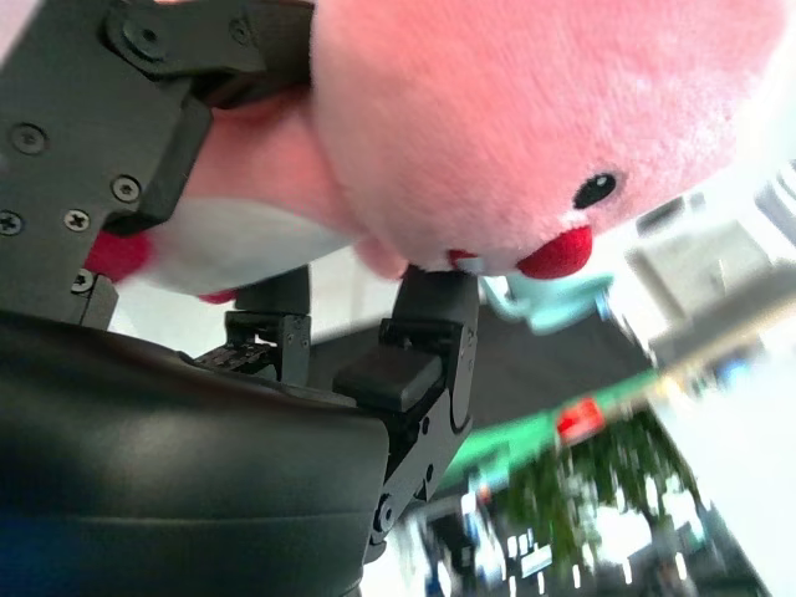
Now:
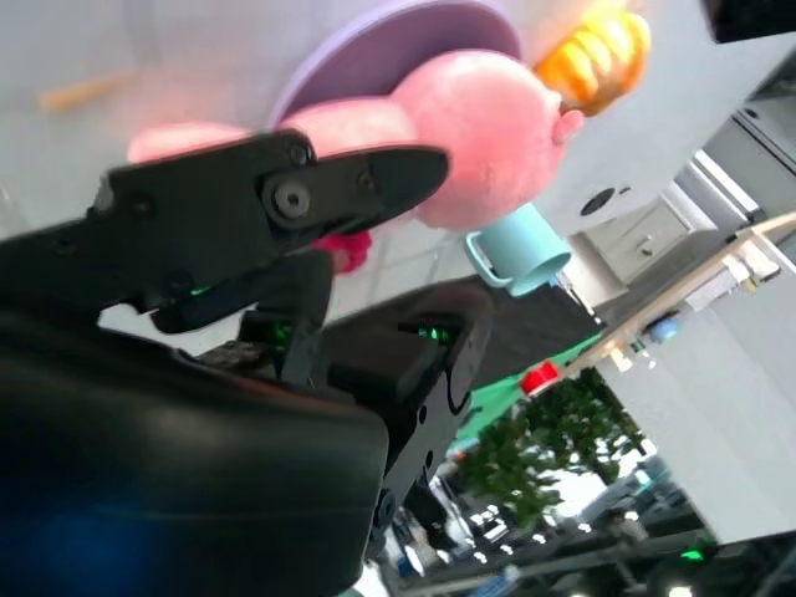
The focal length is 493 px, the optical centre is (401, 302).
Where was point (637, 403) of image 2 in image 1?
[694, 447]
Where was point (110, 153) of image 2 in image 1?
out of view
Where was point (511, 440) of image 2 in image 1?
[552, 472]
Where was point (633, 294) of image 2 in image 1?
[698, 328]
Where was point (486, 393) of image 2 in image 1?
[515, 428]
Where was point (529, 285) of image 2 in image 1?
[562, 313]
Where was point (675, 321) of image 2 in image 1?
[747, 362]
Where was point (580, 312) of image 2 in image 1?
[632, 346]
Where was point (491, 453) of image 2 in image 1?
[529, 481]
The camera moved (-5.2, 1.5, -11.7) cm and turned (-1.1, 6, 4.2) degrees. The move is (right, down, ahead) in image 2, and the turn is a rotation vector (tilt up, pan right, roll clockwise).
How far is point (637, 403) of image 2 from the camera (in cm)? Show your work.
Match in image 1: (694, 447)
Lens distortion: small
With the camera's turn undone = (694, 447) rotated by (1.1, -6, -4.2) degrees = (636, 411)
Parallax in y = 411 - 403 = 8 px, too small to triangulate
Depth by eye ≈ 252.1 cm
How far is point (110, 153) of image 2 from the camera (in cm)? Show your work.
Match in image 1: out of view, so can't triangulate
Depth by eye ≈ 25.9 cm
